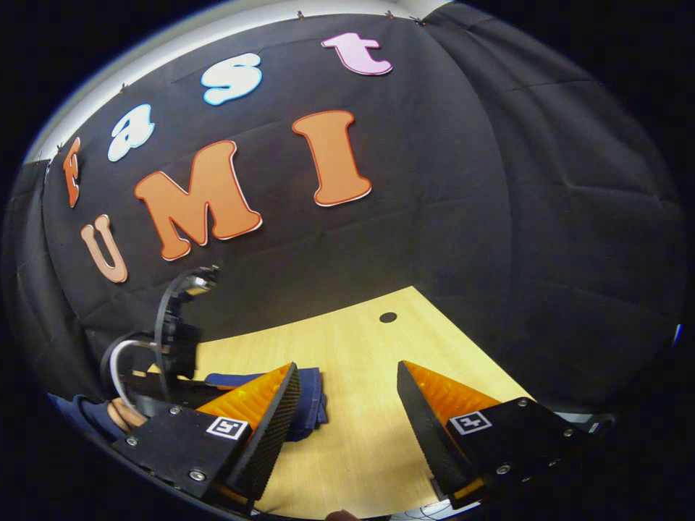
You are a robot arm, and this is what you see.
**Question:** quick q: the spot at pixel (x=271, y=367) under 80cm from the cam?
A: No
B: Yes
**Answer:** B

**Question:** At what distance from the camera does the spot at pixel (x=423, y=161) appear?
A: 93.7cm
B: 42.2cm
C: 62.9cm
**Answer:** C

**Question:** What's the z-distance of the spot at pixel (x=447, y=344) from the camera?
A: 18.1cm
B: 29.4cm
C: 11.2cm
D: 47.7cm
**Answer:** D

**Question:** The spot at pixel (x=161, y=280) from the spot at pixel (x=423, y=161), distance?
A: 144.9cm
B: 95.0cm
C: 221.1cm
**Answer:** B

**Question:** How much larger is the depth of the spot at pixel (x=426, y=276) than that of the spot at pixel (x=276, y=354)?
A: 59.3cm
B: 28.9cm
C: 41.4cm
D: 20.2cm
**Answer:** D

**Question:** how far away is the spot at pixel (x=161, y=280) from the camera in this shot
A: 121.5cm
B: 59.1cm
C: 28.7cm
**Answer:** B

